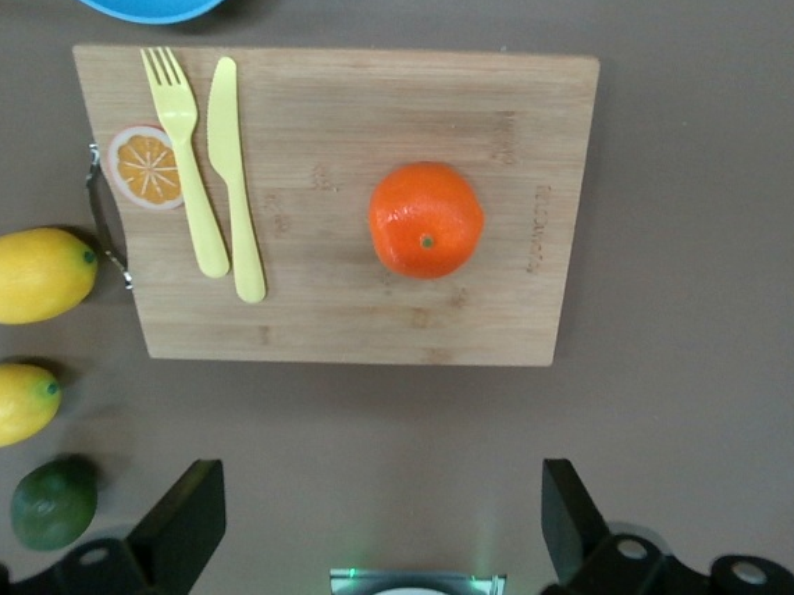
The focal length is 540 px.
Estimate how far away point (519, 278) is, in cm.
40.4
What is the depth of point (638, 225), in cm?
40.1
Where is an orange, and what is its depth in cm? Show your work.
Pixel: (424, 212)
Opposite edges: (416, 162), (436, 277)
Apparent span = √((436 − 416)² + (277 − 162)²) = 117 px
Physical span ≈ 7.4 cm
Distance from the camera = focal length × physical span / apparent span = 540 × 7.4 / 117 = 34.2 cm
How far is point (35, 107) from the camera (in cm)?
35.9
